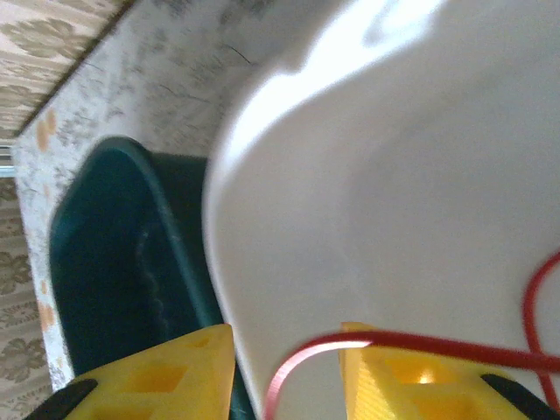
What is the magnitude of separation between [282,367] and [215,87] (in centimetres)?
15.5

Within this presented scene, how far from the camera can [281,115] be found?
0.327ft

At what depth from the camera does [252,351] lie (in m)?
0.107

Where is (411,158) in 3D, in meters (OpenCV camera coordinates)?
(0.049, -0.019, 0.128)

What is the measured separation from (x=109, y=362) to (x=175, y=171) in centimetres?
16.5

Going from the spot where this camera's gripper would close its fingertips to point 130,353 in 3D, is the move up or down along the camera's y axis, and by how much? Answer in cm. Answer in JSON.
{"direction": "down", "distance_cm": 6.5}

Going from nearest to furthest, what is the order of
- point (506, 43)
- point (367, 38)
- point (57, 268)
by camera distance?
point (367, 38) < point (506, 43) < point (57, 268)

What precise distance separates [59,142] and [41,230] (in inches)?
5.76

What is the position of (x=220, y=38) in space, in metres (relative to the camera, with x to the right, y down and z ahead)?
(-0.035, -0.096, 0.191)

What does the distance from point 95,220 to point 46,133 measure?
0.251m

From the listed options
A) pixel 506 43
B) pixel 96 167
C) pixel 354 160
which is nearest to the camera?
pixel 506 43

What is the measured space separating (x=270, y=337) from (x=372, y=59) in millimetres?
88

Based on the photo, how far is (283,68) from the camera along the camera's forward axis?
84 mm

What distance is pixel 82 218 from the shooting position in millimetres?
211

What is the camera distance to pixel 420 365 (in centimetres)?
7.0

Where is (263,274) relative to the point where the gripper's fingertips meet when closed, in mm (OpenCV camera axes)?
(-8, -14, 23)

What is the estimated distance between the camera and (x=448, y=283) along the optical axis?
0.125 metres

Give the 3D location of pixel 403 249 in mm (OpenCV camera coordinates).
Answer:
(48, 16, 134)

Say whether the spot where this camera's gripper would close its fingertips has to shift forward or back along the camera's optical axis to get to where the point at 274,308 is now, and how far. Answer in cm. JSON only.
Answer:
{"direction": "forward", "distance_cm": 2.2}

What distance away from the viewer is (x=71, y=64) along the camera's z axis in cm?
33.4

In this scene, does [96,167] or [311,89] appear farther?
[96,167]

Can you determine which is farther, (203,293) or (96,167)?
(96,167)

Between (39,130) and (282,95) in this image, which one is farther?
(39,130)

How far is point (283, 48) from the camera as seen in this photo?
163mm

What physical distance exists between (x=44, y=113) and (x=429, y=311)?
17.66 inches

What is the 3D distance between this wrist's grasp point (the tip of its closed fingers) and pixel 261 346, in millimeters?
19

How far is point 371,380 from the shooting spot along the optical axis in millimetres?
62
